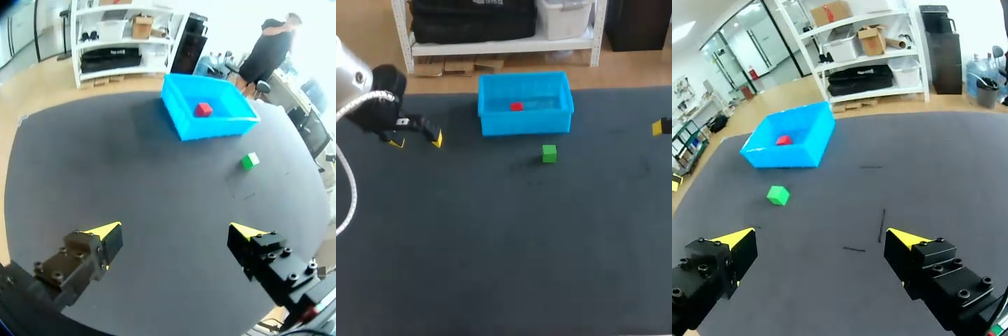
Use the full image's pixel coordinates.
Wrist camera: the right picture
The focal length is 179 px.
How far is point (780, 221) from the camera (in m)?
0.344
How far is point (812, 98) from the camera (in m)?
2.486
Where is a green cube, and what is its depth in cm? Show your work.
Location: (778, 195)
Opposite edges: (767, 193), (789, 197)
Size in pixels = sqrt((789 - 767)**2 + (197 - 193)**2) = 22 px
True size ~ 4.7 cm
Depth = focal length * true size / size in pixels = 179 * 4.7 / 22 = 38.2 cm
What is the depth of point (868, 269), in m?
0.224
